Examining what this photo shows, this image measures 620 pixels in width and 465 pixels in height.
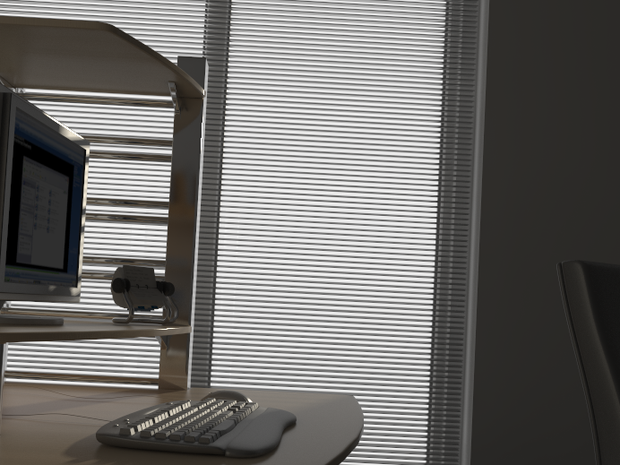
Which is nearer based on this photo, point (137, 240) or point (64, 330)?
point (64, 330)

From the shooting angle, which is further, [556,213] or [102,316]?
[556,213]

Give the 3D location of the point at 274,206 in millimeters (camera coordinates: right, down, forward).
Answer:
(-136, -98, 3038)

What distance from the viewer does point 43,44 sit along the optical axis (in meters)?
1.63

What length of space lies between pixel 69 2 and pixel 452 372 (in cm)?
201

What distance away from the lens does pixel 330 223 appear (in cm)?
291

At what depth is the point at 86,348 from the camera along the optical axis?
2837 millimetres

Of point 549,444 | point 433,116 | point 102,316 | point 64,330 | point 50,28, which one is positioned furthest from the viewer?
point 433,116

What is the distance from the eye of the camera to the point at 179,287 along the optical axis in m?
1.96

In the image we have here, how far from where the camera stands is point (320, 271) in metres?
2.90

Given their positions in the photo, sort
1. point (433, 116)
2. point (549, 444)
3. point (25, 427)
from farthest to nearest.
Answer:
point (433, 116) > point (549, 444) > point (25, 427)

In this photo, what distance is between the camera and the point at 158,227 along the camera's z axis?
3011 mm

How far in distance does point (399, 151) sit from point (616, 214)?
0.81 meters

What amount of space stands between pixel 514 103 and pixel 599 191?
1.45 ft

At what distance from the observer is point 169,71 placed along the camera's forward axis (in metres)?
1.78

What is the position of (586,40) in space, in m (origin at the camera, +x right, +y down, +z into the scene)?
(1.01, -0.70, 2.96)

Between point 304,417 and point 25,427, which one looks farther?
point 304,417

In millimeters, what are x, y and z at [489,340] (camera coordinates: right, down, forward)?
(642, 388, 2841)

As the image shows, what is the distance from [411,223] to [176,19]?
3.93ft

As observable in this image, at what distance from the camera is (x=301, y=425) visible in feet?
4.76

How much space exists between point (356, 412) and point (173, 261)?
2.00 feet

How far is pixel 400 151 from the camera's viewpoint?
2.98m

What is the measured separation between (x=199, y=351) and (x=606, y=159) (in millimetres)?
1646
